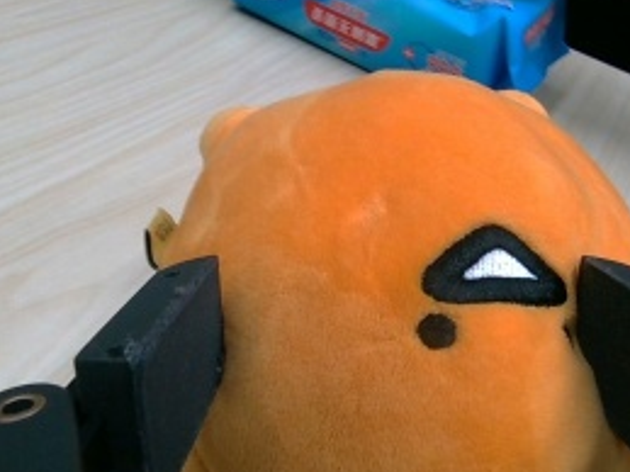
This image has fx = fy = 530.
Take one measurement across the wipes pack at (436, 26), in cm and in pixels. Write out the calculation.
Actual size ~ 18.0 cm
Edge pixels: (283, 26), (563, 26)
Apparent size = 563 - 283 = 280 px
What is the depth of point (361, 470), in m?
0.081
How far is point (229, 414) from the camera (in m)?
0.089
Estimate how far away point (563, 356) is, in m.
0.086
